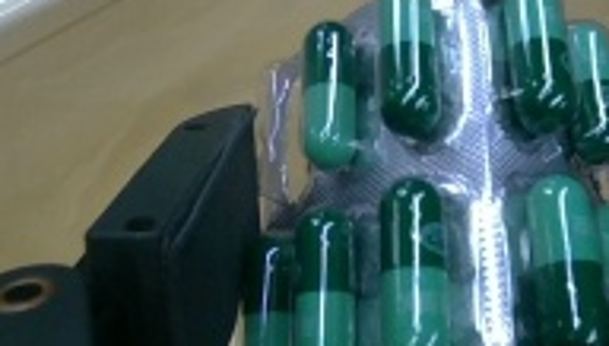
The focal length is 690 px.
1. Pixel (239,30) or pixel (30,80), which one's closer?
Pixel (30,80).
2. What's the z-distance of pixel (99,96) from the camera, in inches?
6.3in.
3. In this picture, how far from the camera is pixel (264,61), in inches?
7.4in.
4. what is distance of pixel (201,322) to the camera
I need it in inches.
3.1in.
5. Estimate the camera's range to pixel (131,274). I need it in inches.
2.8in.
